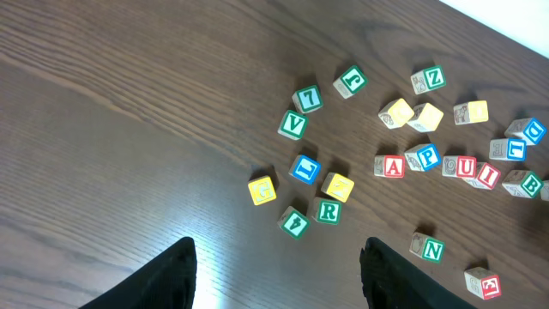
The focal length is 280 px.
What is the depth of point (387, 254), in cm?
7.8
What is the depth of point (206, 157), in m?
0.383
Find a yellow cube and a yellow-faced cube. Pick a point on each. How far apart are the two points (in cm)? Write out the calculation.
Yellow cube: at (338, 184), depth ~ 37.2 cm
Yellow-faced cube: at (260, 185), depth ~ 36.0 cm
Offset in the image plane ~ 10.3 cm
Depth offset = 37.2 - 36.0 = 1.2 cm
Total distance = sqrt(offset in the image plane**2 + depth offset**2) = sqrt(10.3**2 + 1.2**2) = 10.4 cm
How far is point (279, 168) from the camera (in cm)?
39.4
